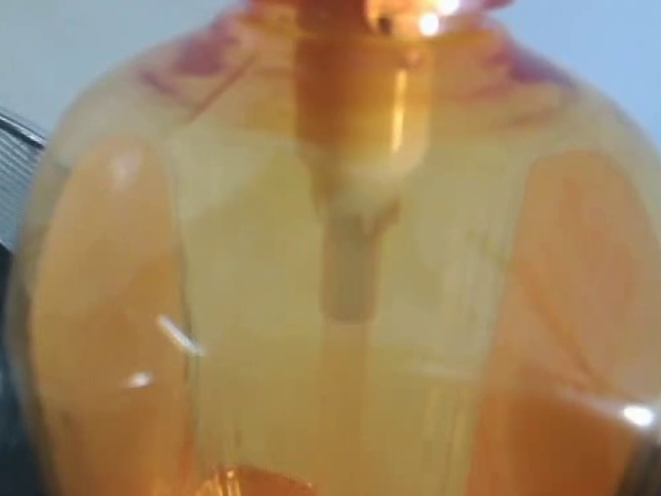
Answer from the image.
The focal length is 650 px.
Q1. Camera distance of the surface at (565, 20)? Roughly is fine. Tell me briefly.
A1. I'd say 45 cm.

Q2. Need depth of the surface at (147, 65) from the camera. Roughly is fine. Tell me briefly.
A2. Somewhere near 43 cm.

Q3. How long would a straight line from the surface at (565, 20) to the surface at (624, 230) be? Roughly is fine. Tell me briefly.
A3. Close to 16 cm.

